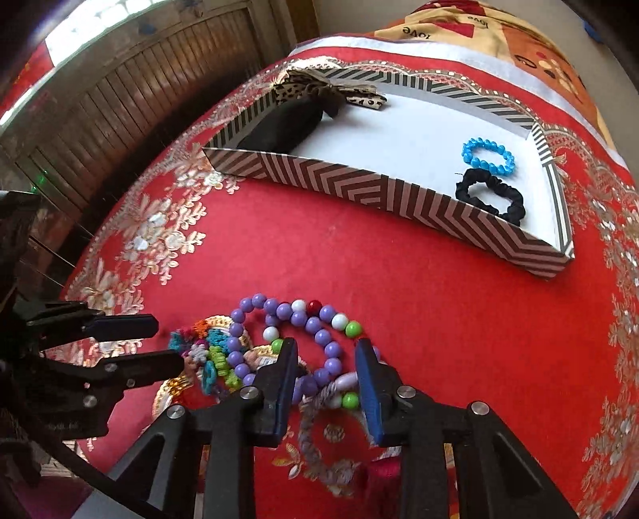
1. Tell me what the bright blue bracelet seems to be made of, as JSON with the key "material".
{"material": "beads"}
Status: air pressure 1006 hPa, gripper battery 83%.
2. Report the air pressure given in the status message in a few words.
1006 hPa
3. What depth does the camera see point (x=436, y=414) at? Roughly is fine.
Approx. 6 cm
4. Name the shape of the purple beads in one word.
Round
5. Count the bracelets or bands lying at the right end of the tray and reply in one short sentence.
There are two at the right end of the tray.
6. Please compare the red floral tablecloth at (x=439, y=319) and the chevron-striped cardboard tray at (x=360, y=188) and say which is nearer to the camera.
The red floral tablecloth
